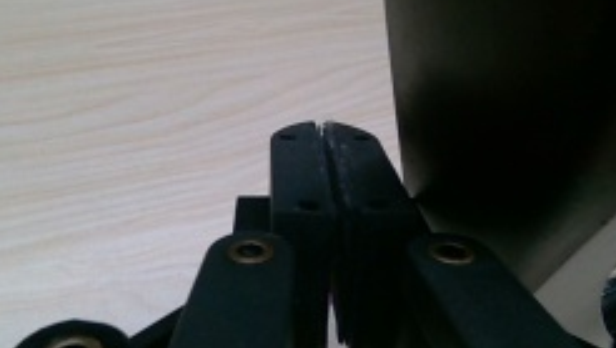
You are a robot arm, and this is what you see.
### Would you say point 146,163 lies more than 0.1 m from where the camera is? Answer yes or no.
yes

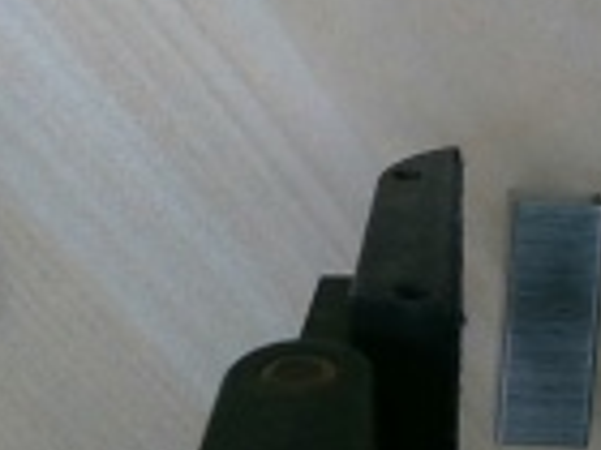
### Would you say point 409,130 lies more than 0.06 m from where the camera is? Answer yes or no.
yes

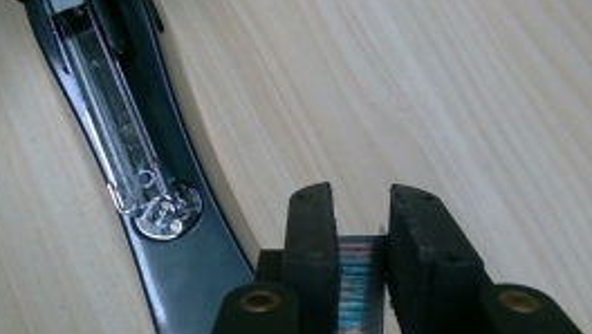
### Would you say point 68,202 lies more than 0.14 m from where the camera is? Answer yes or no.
yes

